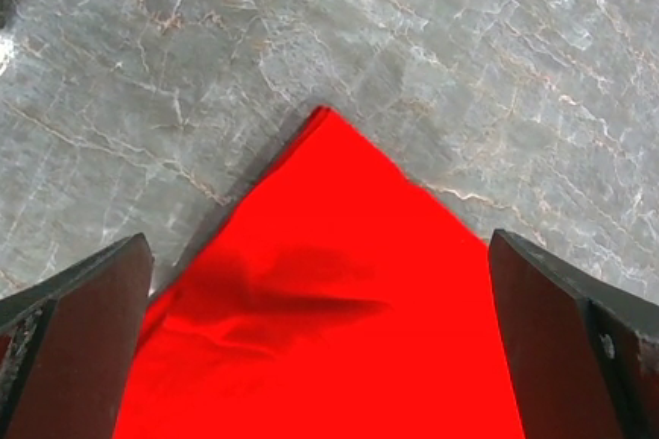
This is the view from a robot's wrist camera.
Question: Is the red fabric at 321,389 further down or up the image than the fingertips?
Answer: down

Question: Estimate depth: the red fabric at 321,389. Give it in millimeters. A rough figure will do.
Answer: 296 mm

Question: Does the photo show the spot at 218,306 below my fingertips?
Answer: yes

